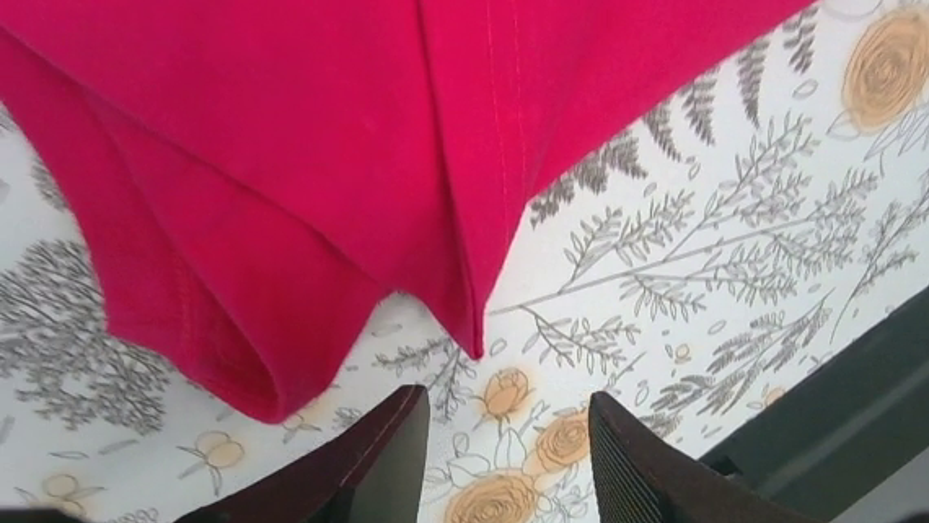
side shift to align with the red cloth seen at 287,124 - 4.9 centimeters left
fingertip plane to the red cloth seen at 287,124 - 4.5 centimeters
